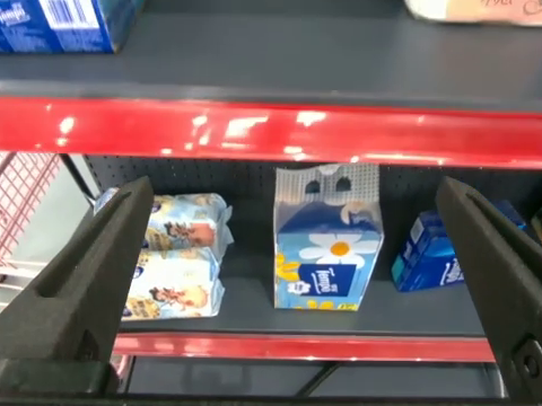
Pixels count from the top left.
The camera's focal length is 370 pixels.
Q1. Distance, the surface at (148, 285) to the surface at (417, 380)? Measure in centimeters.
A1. 71.2 centimeters

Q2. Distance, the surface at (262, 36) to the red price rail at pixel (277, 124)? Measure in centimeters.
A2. 12.0 centimeters

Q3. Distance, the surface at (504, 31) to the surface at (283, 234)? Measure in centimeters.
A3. 30.2 centimeters

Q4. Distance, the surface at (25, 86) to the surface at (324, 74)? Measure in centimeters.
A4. 22.2 centimeters

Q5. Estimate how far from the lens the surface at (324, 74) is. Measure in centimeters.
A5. 28.3 centimeters

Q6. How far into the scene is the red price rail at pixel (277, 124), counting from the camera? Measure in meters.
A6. 0.252 meters

